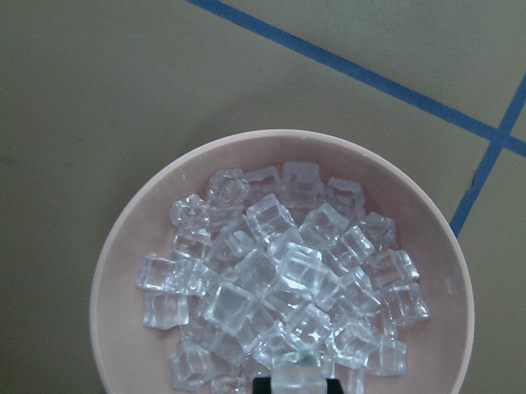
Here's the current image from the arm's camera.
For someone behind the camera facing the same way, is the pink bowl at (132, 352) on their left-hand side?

Yes

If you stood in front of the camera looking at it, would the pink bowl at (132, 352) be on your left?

No

